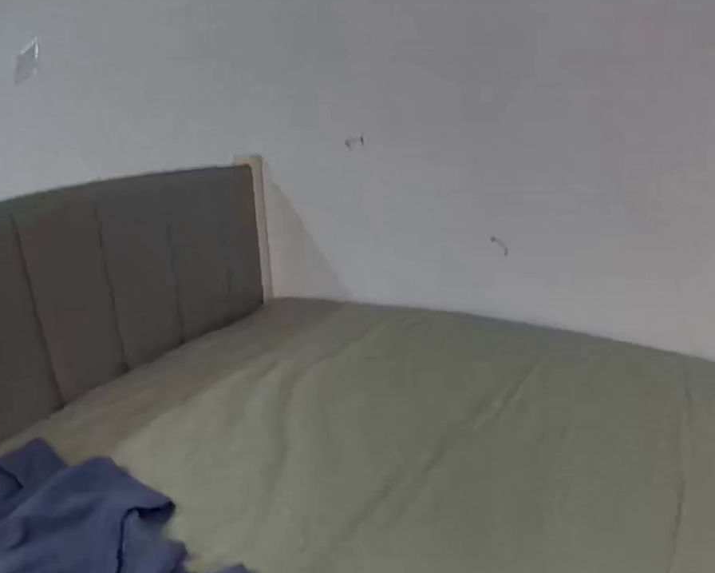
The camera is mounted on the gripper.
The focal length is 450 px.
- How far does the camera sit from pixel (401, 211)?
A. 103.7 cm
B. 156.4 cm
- A.
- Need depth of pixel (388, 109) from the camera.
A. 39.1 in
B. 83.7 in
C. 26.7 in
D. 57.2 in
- A.
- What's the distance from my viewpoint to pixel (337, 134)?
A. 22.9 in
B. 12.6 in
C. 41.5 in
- C.
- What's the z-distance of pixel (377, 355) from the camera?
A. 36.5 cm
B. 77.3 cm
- B.
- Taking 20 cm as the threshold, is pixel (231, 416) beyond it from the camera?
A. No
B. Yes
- B.
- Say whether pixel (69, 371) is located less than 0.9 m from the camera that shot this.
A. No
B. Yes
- B.
